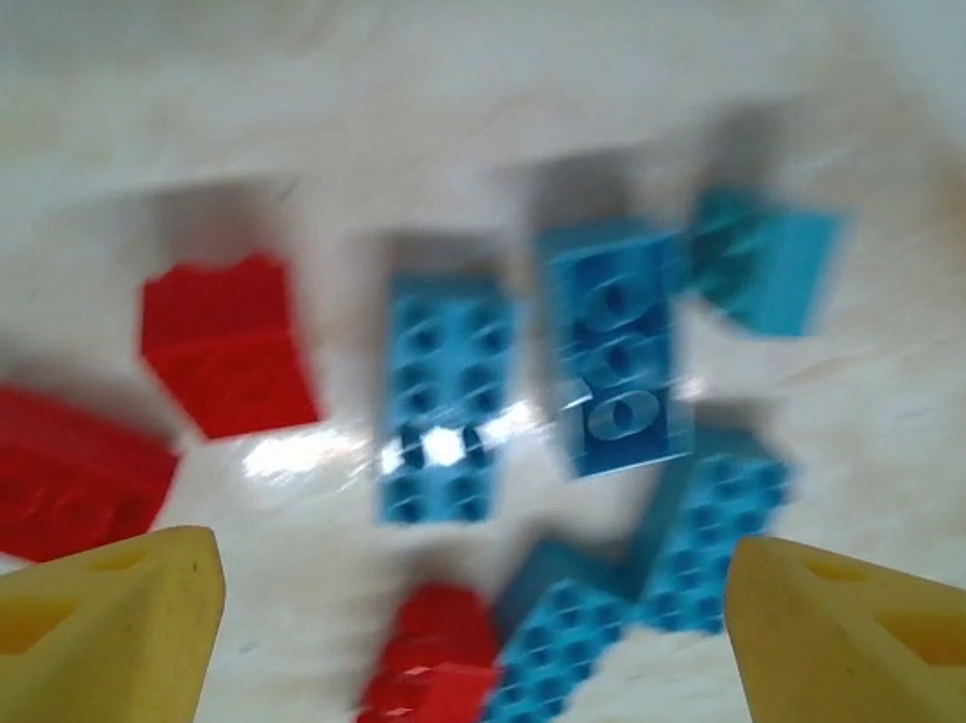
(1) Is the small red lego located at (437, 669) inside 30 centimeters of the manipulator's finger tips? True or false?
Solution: true
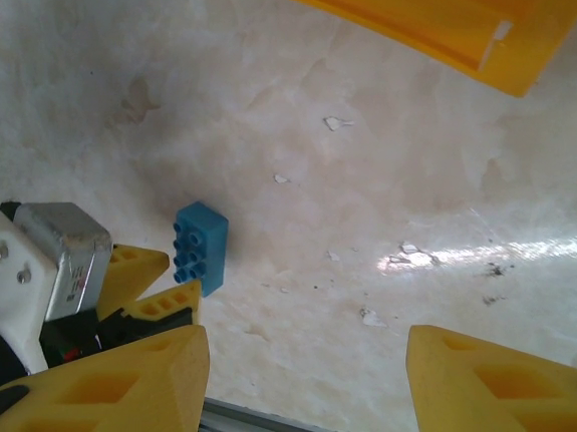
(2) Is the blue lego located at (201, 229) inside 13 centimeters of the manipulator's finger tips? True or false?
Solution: false
